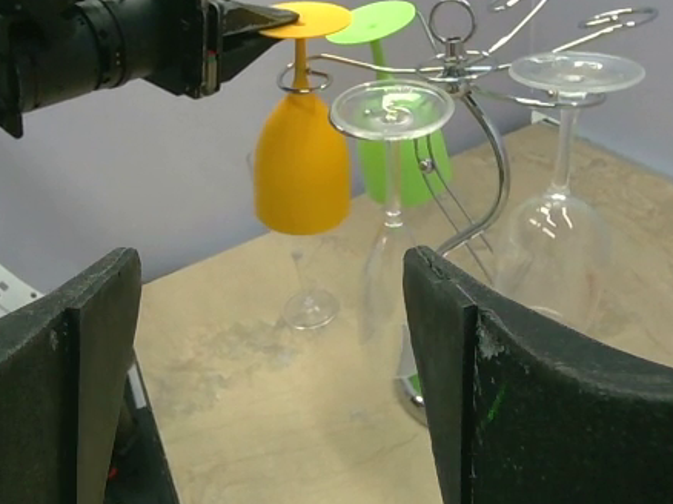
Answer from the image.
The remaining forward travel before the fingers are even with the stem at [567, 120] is 164 mm.
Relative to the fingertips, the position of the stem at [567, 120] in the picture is higher.
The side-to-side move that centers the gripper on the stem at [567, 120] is 167 mm to the right.
